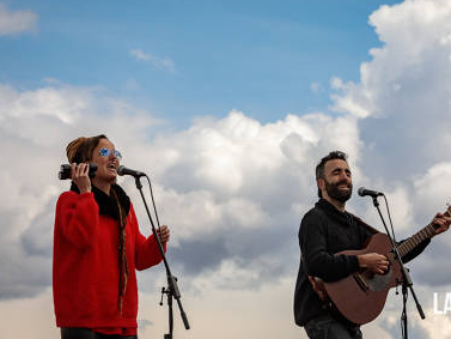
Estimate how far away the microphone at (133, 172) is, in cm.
493.0
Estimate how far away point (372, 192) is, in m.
6.082
